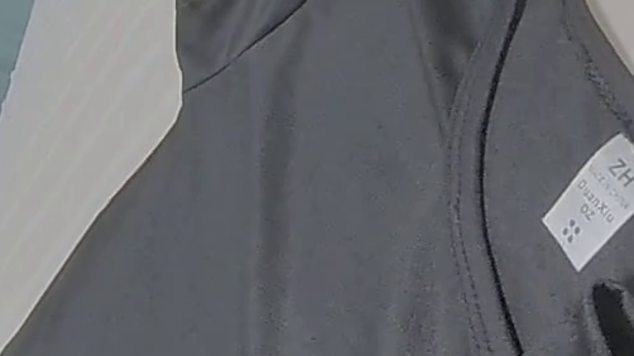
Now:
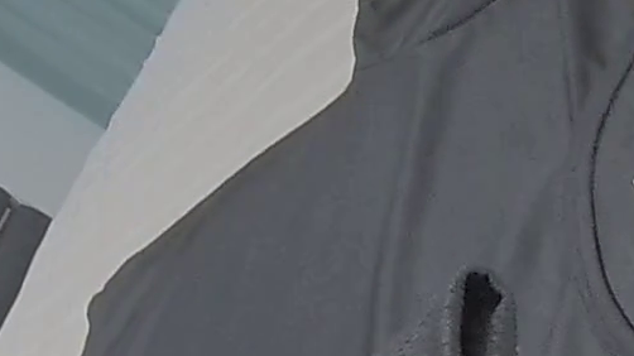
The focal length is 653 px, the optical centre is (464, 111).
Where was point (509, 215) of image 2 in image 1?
[388, 275]
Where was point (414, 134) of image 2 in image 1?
[256, 171]
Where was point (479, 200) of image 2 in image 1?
[344, 258]
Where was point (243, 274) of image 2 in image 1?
out of view
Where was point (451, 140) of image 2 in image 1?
[299, 175]
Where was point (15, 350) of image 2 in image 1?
out of view
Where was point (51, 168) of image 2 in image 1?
out of view
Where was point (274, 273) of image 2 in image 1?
out of view
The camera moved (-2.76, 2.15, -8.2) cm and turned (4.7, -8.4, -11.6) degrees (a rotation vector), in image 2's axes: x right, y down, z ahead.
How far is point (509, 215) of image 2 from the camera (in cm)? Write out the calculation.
Same point in image 1: (388, 275)
Lens distortion: small
With the camera's turn undone = (388, 275) rotated by (-4.7, 8.4, 11.6) degrees = (446, 322)
Shift in y = 322 - 215 = 107 px
Pixels from centre = 322 - 111 = 211 px
Depth = (focal length * move down - pixels from centre * move ahead) / shift = (653 * 2.15 - 211 * (-8.2)) / 107 = (1403.95 - (-1730.2)) / 107 = 3134.15 / 107 = 29.3 cm
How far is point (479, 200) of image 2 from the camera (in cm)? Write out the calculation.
Same point in image 1: (344, 258)
Lens distortion: small
With the camera's turn undone = (344, 258) rotated by (-4.7, 8.4, 11.6) degrees = (407, 294)
Shift in y = 294 - 200 = 94 px
Pixels from centre = 294 - 111 = 183 px
Depth = (focal length * move down - pixels from centre * move ahead) / shift = (653 * 2.15 - 183 * (-8.2)) / 94 = (1403.95 - (-1500.6)) / 94 = 2904.55 / 94 = 30.9 cm
